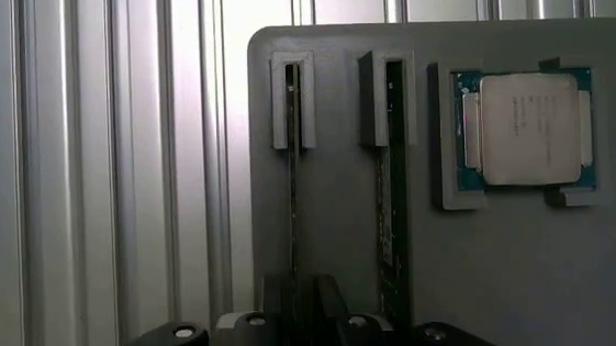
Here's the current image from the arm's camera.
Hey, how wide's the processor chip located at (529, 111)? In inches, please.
about 1.5 in
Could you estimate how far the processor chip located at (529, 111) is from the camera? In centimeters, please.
about 16.2 cm
